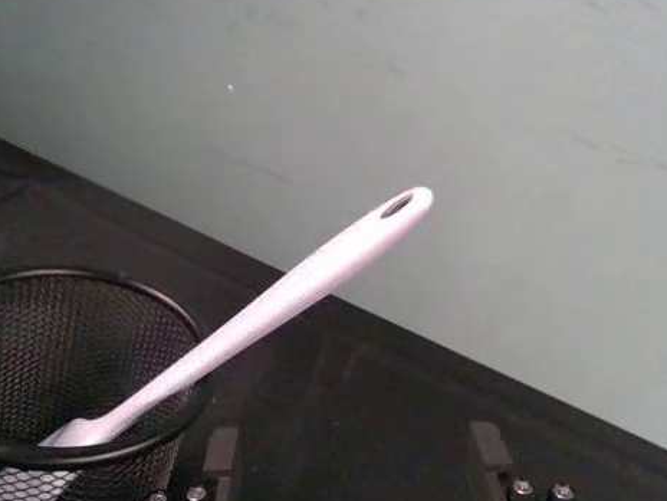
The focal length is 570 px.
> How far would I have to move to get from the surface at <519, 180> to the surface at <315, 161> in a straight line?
25.7 cm
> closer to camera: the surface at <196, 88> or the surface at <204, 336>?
the surface at <204, 336>
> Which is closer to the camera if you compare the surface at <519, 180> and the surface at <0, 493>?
the surface at <0, 493>
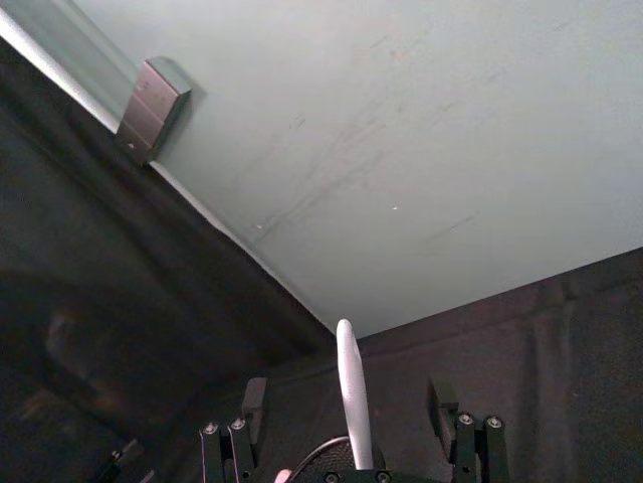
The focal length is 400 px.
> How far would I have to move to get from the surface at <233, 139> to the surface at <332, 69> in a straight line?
27.7 cm
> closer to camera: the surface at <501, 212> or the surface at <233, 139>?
the surface at <501, 212>
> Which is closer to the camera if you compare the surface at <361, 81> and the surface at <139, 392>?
the surface at <361, 81>
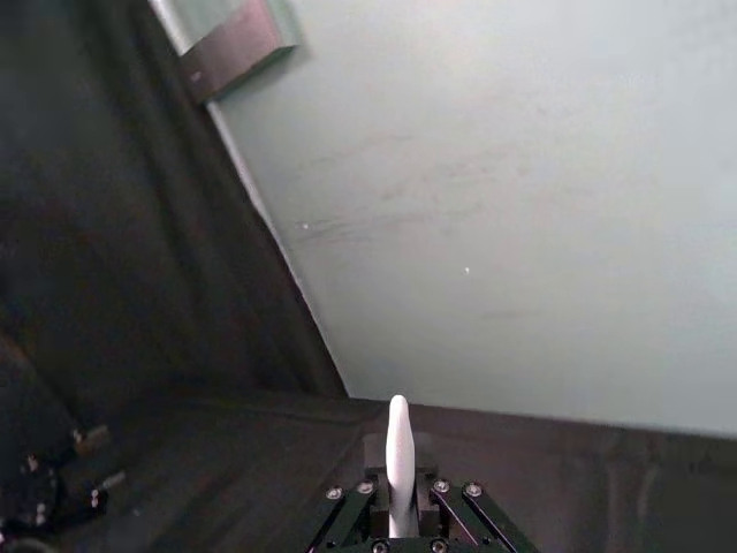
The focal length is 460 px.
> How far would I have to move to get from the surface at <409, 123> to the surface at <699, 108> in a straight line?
37.4 cm
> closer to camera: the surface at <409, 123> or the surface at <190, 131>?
the surface at <409, 123>
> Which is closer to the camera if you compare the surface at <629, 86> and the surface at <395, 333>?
the surface at <629, 86>
